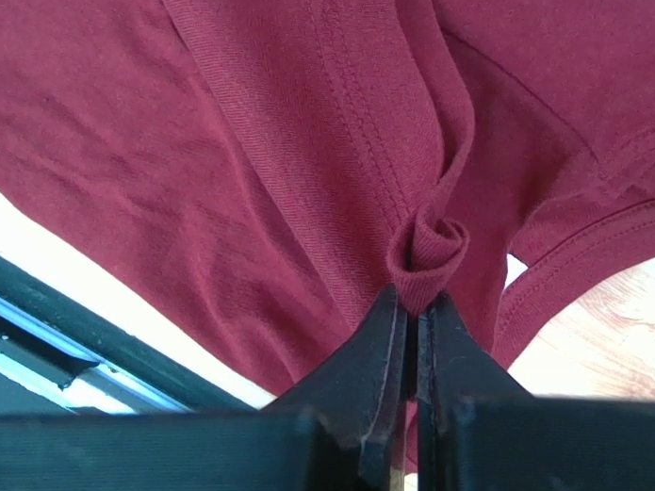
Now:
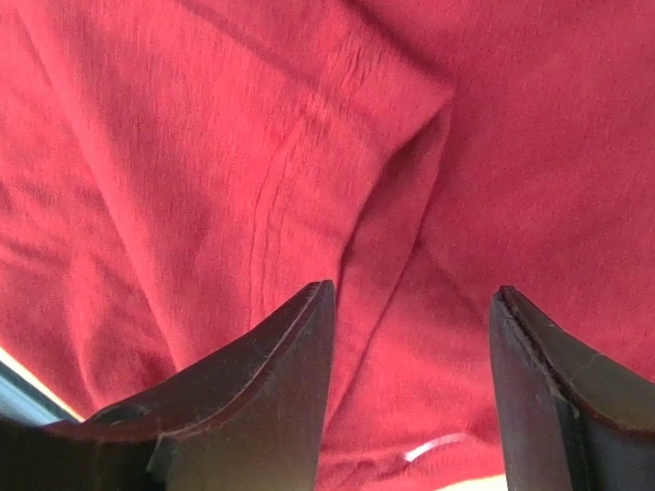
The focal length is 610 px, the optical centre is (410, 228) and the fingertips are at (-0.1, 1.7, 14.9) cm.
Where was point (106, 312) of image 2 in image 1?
[215, 247]
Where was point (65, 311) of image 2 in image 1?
[186, 260]
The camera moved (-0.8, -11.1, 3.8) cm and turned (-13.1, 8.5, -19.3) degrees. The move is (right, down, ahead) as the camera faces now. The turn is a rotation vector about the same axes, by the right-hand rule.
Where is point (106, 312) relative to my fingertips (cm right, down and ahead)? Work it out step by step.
Match in image 1: (215, 247)
Lens distortion: small
Corrected for the turn = (215, 247) rotated by (13.1, -8.5, 19.3) degrees = (132, 16)
Shift in y = 16 - 312 = -296 px
Pixels from centre = 16 - 228 = -212 px
Depth = (focal length × move down - pixels from centre × move ahead) / shift = (610 × (-11.1) - (-212) × 3.8) / (-296) = (-6771 - (-805.6)) / (-296) = -5965.4 / (-296) = 20.2 cm
Right of the camera = (x - centre x) × depth / focal length = (106 - 410) × 20.2 / 610 = -10.1 cm
Down from the camera = (y - centre y) × depth / focal length = (312 - 228) × 20.2 / 610 = 2.8 cm
Offset = (right, down, depth) - fingertips = (-10.1, 2.8, 20.2) - (-0.1, 1.7, 14.9) = (-10.0, 1.1, 5.3) cm
Between the fingers? no
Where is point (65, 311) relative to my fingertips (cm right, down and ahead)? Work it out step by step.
Match in image 1: (186, 260)
Lens distortion: small
Corrected for the turn = (186, 260) rotated by (13.1, -8.5, 19.3) degrees = (96, 18)
Shift in y = 18 - 311 = -293 px
Pixels from centre = 18 - 228 = -210 px
Depth = (focal length × move down - pixels from centre × move ahead) / shift = (610 × (-11.1) - (-210) × 3.8) / (-293) = (-6771 - (-798)) / (-293) = -5973 / (-293) = 20.4 cm
Right of the camera ≈ -11.7 cm
Down from the camera ≈ 2.8 cm
Offset = (right, down, depth) - fingertips = (-11.7, 2.8, 20.4) - (-0.1, 1.7, 14.9) = (-11.6, 1.1, 5.5) cm
Between the fingers? no
